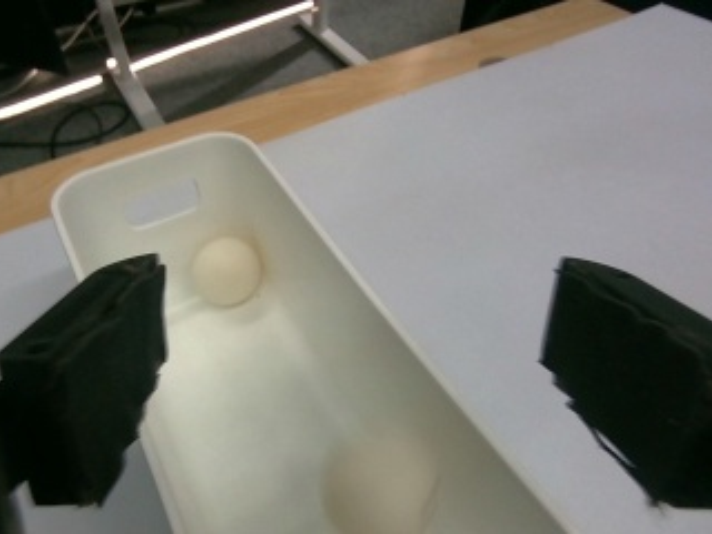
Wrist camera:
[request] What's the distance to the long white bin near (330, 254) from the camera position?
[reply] 20.0 centimetres
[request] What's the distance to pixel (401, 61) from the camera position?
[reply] 53.9 centimetres
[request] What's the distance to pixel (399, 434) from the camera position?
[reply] 21.5 centimetres
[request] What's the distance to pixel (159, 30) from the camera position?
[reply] 181.2 centimetres
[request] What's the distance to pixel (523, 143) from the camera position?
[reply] 41.8 centimetres
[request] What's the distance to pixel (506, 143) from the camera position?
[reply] 41.7 centimetres
